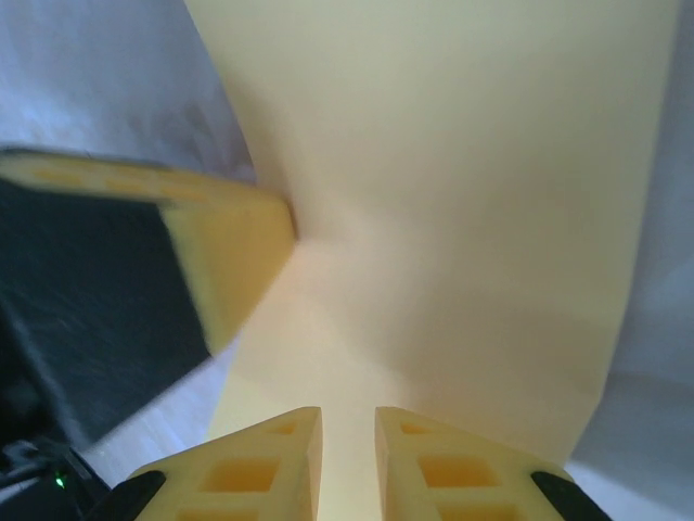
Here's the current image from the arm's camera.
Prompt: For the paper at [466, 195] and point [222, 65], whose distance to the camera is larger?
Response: point [222, 65]

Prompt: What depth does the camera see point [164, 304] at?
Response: about 7.8 cm

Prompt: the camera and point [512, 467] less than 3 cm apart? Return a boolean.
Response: false

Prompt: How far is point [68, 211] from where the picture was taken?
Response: about 6.9 cm

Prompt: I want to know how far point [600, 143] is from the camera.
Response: about 6.9 cm

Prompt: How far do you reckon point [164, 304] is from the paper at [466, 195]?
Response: about 6.1 cm

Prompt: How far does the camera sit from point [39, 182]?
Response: about 7.3 cm

